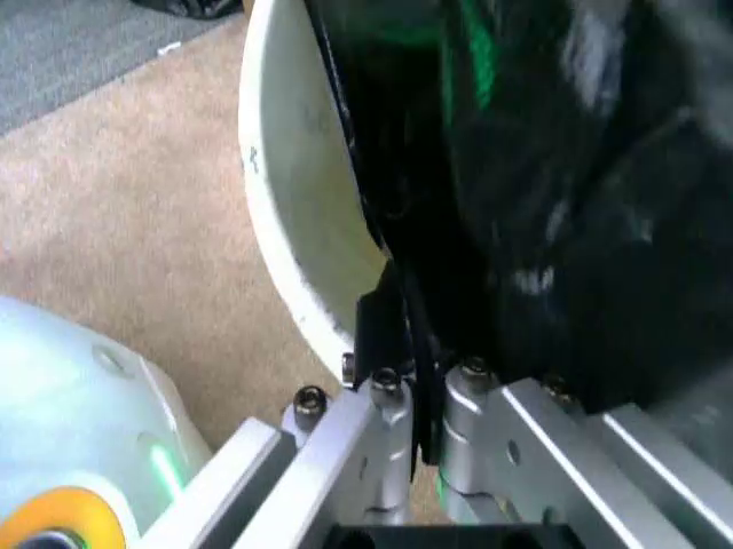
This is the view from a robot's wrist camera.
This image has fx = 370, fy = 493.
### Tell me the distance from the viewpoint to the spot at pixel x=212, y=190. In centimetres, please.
56.1

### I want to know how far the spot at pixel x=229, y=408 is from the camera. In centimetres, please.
45.3

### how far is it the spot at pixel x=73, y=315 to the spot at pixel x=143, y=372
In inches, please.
9.9

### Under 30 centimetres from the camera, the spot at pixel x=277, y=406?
no

